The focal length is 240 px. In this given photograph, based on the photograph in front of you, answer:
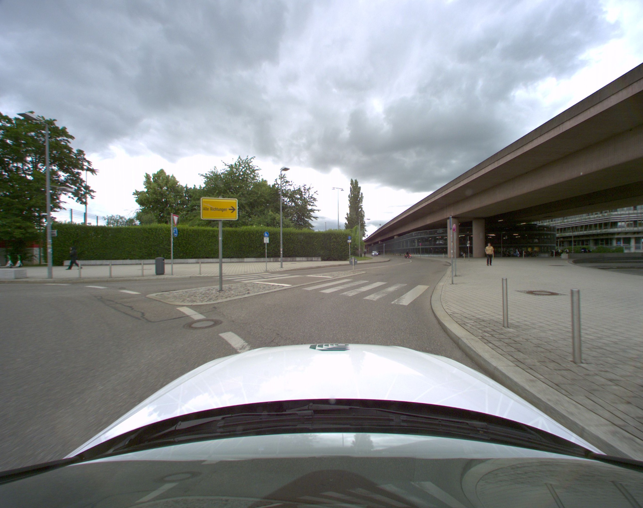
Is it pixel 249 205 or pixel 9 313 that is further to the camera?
pixel 249 205

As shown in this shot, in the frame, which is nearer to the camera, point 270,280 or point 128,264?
point 270,280

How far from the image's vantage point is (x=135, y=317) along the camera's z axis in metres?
5.51

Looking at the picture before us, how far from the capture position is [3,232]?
65.8 feet

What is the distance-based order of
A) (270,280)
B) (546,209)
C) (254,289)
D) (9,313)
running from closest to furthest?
(9,313)
(254,289)
(270,280)
(546,209)

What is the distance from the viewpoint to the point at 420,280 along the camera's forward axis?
11.9m

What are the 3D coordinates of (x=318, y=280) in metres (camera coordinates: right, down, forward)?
(-0.40, 1.40, 12.34)

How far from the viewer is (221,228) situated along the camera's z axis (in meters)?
27.1

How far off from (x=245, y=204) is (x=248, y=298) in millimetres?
27440

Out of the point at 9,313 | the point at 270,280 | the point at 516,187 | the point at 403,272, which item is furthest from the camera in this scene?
the point at 516,187

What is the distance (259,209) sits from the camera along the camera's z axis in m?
32.3

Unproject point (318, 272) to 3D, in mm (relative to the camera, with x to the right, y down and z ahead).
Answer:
(-538, 1404, 17102)

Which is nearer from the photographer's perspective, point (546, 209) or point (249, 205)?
point (249, 205)

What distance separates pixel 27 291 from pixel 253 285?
331 inches

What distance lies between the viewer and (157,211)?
35.6 m

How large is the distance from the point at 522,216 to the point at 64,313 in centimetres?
6228

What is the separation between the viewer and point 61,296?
8.09m

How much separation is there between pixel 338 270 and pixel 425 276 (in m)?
6.71

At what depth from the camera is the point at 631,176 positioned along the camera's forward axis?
838 inches

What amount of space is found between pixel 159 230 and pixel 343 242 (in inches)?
815

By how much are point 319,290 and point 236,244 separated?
66.9ft

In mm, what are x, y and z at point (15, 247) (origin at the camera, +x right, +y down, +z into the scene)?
(-30714, -455, 23789)

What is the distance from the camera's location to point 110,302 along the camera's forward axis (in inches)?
282
